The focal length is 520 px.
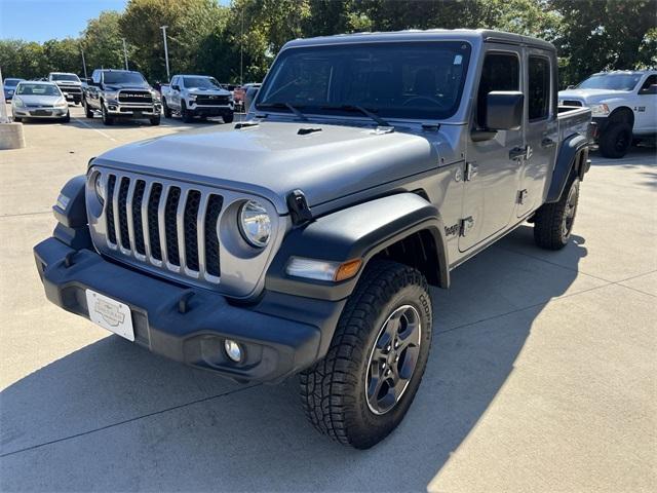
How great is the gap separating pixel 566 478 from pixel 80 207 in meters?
2.77

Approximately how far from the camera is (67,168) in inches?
377

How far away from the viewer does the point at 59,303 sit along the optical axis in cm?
253

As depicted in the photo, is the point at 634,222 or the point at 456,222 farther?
the point at 634,222

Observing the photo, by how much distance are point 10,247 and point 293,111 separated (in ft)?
11.2

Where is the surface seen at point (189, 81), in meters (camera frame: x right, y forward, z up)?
(-5.20, 19.31, 6.15)

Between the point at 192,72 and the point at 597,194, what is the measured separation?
41454 millimetres

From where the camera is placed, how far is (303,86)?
3682mm

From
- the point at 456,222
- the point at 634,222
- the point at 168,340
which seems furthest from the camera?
the point at 634,222

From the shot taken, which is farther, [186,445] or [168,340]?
[186,445]

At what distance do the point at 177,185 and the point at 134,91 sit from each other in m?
16.8

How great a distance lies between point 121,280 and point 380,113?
1845 mm

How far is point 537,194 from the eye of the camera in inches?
177

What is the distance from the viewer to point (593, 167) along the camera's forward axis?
10.8m

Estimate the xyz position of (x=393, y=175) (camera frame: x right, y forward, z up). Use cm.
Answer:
(32, 255, 35)

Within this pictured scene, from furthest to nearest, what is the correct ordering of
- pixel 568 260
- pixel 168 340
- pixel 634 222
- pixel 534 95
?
1. pixel 634 222
2. pixel 568 260
3. pixel 534 95
4. pixel 168 340

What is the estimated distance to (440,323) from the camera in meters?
3.73

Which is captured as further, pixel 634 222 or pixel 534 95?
pixel 634 222

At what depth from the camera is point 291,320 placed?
6.36ft

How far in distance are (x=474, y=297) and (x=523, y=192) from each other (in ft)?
3.00

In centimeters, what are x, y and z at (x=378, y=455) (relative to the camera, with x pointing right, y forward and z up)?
(23, 243, -98)

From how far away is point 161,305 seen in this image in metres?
2.11

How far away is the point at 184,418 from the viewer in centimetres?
266
